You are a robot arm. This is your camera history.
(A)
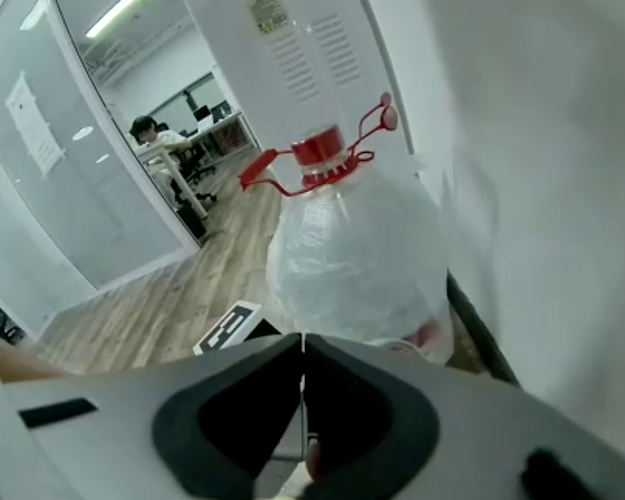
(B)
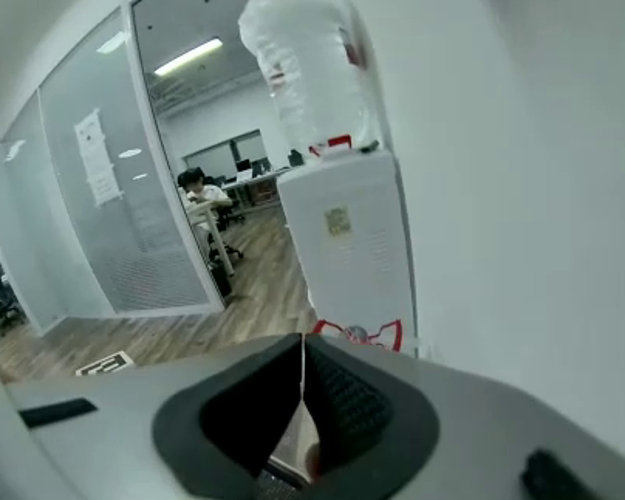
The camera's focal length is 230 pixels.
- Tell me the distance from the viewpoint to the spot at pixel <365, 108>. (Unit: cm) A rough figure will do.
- 49cm.
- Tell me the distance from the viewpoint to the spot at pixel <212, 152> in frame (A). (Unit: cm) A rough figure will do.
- 407cm.
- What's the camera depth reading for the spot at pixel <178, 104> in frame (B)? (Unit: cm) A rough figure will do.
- 371cm.
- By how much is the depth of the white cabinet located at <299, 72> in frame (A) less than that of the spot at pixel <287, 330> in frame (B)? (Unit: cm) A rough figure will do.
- 100cm.
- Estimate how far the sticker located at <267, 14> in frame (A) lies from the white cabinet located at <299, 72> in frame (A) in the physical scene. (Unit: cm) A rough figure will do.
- 11cm.
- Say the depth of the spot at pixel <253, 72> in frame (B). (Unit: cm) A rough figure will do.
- 344cm.
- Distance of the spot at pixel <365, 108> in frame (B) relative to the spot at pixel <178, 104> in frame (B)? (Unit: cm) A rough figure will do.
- 496cm.
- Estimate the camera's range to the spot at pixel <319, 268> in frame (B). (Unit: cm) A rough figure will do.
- 60cm.
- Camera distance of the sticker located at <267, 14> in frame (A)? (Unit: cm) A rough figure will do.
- 27cm.
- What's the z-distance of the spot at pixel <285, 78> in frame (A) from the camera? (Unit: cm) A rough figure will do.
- 34cm.
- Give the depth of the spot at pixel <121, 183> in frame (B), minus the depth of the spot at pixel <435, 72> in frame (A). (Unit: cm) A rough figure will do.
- 110cm.
